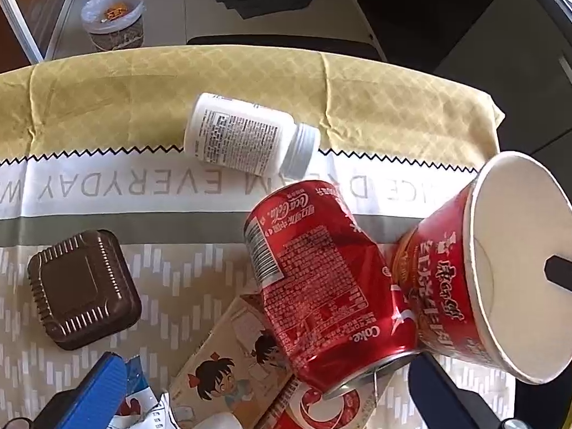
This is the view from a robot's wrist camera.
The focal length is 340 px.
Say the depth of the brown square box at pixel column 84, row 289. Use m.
About 0.184m.
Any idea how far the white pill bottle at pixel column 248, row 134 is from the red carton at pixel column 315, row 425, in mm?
About 180mm.
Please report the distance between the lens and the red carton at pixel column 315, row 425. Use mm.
About 182mm.
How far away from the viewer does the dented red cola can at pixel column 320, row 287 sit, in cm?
About 16.1cm.
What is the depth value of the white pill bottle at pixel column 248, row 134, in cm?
About 20.1cm.
